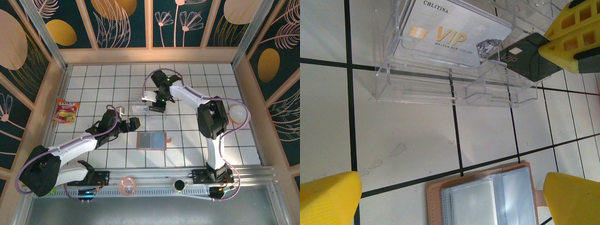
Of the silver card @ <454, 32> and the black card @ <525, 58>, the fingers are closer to the silver card.
